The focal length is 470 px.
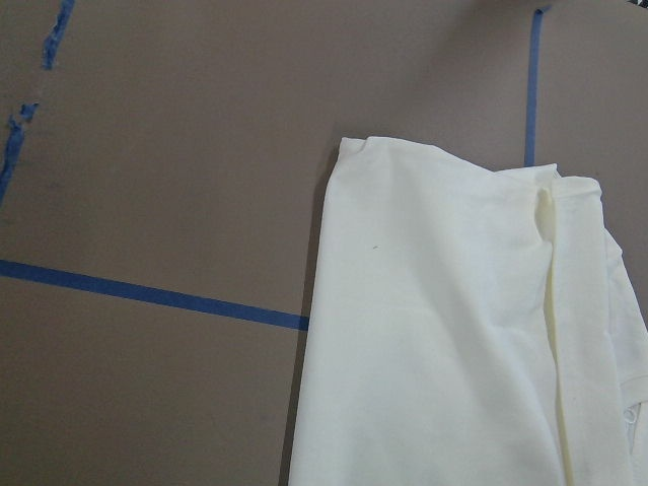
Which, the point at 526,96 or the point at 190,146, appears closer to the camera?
the point at 190,146

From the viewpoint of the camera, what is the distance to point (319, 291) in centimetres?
34.3

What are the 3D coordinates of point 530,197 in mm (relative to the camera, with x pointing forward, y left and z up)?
(413, -181, 40)

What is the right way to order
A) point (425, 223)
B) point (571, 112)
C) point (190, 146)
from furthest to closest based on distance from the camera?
point (571, 112), point (425, 223), point (190, 146)

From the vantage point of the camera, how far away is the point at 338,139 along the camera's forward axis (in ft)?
1.24

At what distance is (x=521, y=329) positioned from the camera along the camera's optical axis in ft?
1.25

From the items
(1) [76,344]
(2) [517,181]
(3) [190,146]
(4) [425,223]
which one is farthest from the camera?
(2) [517,181]

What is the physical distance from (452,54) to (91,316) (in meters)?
0.36

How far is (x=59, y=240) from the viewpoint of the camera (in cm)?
31.0

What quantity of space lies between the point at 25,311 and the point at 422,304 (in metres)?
0.27

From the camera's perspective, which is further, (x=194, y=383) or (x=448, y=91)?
(x=448, y=91)

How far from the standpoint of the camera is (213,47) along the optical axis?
0.37 m

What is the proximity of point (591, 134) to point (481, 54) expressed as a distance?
0.429ft

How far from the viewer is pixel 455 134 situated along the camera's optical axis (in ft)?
1.34

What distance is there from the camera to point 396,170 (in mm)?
382

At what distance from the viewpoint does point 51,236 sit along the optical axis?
0.31m

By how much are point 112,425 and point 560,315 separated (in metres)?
0.35

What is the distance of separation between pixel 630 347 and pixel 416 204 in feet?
0.73

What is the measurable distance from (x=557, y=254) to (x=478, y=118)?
0.14 meters

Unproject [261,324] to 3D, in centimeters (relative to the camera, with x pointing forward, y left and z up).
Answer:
(32.9, 4.4, -5.7)

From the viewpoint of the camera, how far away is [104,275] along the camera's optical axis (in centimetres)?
31.2

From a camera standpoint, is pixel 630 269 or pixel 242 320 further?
pixel 630 269

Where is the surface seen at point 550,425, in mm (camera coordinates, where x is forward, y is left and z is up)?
(366, -176, -142)
